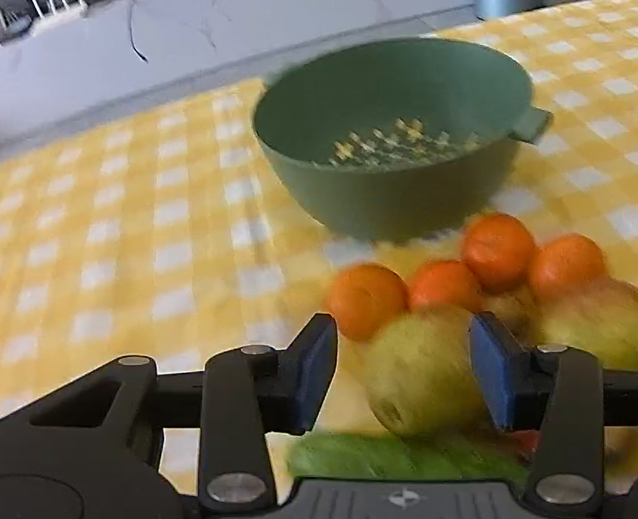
| camera proximity pixel (105,328) vs the green-yellow apple at (423,367) | The green-yellow apple at (423,367). |
| camera proximity pixel (548,200) vs pixel (280,44) | Pixel (548,200). |
| camera proximity pixel (199,147) vs pixel (249,433) | Pixel (249,433). |
| camera proximity pixel (633,133) vs pixel (236,17) | Pixel (633,133). |
